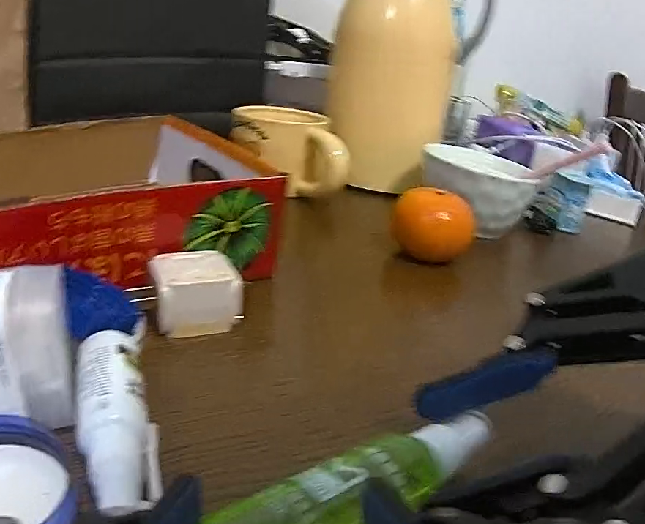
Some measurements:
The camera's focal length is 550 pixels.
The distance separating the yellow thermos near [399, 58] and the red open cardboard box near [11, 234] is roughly 42.1 centimetres.
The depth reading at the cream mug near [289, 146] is 50.9 centimetres.
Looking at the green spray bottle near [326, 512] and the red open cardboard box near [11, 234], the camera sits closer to the green spray bottle.
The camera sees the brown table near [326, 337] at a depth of 30.5 centimetres.
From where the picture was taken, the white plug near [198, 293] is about 27.7 centimetres away.
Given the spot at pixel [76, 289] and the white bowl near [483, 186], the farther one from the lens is the white bowl near [483, 186].
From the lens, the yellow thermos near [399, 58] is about 53.5 centimetres away.
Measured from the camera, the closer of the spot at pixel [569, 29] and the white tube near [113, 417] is the white tube near [113, 417].
